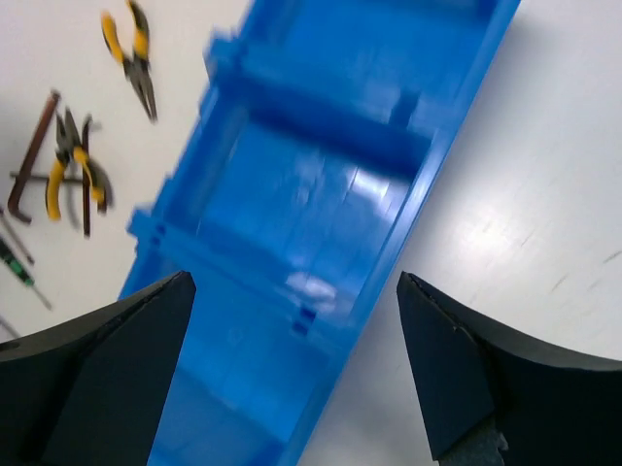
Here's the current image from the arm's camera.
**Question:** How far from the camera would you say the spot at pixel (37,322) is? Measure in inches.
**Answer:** 18.8

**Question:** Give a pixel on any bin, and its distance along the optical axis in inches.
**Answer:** (301,194), 14.8 inches

